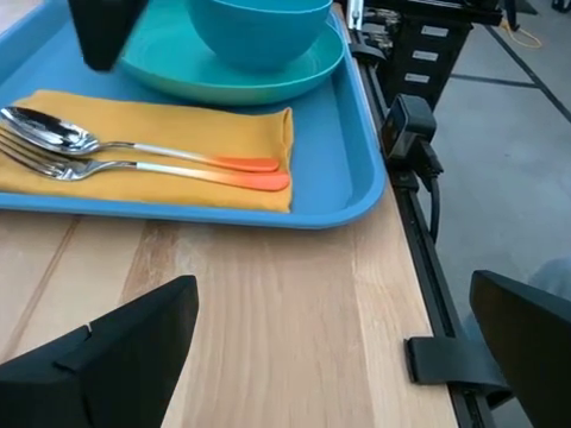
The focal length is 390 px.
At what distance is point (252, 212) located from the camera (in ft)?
0.85

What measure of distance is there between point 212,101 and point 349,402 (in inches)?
10.73

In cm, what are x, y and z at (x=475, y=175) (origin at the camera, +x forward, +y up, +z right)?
(189.9, 19.3, 95.0)

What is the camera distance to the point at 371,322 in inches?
9.32

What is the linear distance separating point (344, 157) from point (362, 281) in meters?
0.13

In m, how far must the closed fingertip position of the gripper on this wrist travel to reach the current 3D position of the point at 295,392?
0.12

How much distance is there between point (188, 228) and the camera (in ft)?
0.88

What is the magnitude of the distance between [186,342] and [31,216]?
0.22 metres

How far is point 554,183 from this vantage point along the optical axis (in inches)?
76.03

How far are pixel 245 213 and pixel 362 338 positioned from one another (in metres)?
0.11

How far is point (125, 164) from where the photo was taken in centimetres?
28.8

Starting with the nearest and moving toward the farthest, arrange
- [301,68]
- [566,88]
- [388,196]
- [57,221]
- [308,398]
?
1. [308,398]
2. [57,221]
3. [388,196]
4. [301,68]
5. [566,88]

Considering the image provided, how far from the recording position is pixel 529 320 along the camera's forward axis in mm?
81

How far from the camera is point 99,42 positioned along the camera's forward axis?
222 millimetres

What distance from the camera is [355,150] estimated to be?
33.5 cm

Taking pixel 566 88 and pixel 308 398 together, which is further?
pixel 566 88

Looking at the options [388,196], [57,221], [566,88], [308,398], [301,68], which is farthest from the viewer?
[566,88]

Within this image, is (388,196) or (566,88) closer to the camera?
(388,196)

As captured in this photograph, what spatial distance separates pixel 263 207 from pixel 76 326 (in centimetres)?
13.6

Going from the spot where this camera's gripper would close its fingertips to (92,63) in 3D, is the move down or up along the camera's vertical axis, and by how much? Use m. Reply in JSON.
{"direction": "up", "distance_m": 0.108}

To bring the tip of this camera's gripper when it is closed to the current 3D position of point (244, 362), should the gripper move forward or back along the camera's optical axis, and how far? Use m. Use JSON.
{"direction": "forward", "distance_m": 0.104}

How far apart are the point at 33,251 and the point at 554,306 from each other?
27.3 cm

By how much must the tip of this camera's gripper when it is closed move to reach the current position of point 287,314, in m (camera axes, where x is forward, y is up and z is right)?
(0.126, -0.041, -0.012)

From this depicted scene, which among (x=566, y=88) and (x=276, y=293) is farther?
(x=566, y=88)

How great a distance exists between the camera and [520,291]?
0.286ft

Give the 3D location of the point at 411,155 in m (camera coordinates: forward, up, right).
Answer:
(0.321, 0.049, 0.105)

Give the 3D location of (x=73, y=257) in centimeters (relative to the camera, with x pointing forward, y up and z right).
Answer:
(24.6, -2.8, -13.5)
